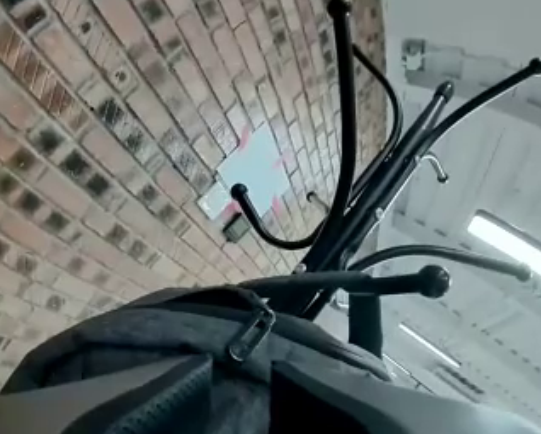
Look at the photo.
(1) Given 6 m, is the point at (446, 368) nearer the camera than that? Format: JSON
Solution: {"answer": true}
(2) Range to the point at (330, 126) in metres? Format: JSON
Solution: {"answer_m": 1.00}
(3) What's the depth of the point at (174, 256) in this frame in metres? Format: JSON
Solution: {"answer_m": 0.71}
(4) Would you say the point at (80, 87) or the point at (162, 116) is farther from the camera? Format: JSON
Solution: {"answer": "point at (162, 116)"}
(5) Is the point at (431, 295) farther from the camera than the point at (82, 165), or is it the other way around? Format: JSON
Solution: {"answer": "point at (82, 165)"}
